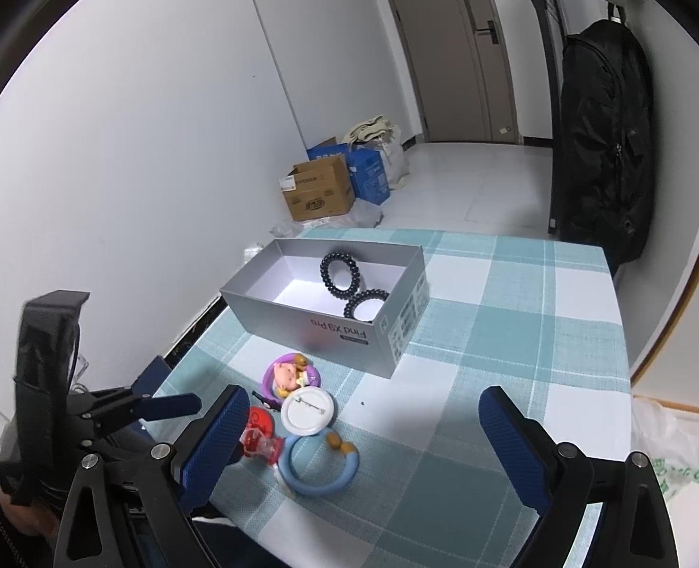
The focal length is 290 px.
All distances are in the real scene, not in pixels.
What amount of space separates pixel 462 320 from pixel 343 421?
0.134 m

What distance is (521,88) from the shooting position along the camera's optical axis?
1569mm

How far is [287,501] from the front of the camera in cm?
15.6

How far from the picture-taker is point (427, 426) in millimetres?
178

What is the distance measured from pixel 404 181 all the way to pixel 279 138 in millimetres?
785

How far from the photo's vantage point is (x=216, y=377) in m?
0.271

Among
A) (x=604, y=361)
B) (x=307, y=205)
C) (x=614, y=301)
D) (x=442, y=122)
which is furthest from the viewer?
(x=442, y=122)

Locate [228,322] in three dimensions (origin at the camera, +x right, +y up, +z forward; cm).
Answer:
(-15.0, -4.6, 33.8)

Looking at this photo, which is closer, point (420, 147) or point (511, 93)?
point (511, 93)

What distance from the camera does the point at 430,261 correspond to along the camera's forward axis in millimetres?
327

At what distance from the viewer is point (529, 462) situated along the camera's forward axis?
58mm

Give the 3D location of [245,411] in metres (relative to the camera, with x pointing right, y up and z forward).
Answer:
(-0.040, -0.047, 0.098)

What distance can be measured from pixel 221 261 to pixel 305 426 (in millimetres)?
1033

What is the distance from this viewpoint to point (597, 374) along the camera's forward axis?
0.152 meters

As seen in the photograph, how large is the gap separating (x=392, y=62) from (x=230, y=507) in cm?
265.0

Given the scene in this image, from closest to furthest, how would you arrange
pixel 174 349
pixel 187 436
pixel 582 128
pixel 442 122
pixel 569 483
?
pixel 569 483, pixel 187 436, pixel 582 128, pixel 174 349, pixel 442 122

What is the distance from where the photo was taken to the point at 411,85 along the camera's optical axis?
2023 millimetres

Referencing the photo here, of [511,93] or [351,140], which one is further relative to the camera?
[511,93]

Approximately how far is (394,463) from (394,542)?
0.182 ft

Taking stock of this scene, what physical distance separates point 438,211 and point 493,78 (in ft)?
4.900

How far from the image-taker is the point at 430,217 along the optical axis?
4.166ft

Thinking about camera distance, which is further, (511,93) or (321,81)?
(511,93)

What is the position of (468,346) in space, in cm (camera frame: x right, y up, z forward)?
(9.7, -5.0, 22.0)
